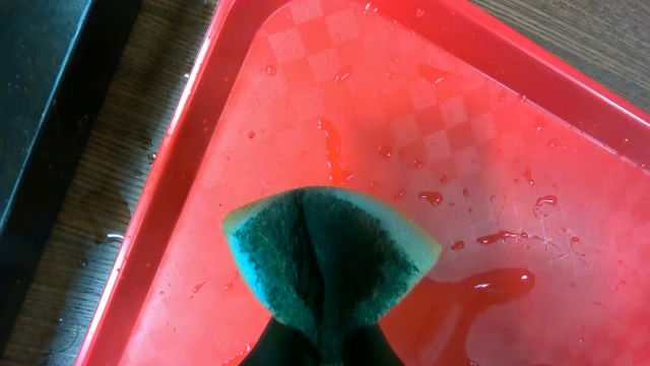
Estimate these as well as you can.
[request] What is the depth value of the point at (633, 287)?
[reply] 7.1 in.
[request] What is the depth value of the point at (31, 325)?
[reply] 5.6 in.
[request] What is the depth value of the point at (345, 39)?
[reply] 5.4 in.
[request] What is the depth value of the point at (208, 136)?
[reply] 5.3 in.
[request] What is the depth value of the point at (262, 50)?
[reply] 5.3 in.
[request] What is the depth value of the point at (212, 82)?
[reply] 4.9 in.
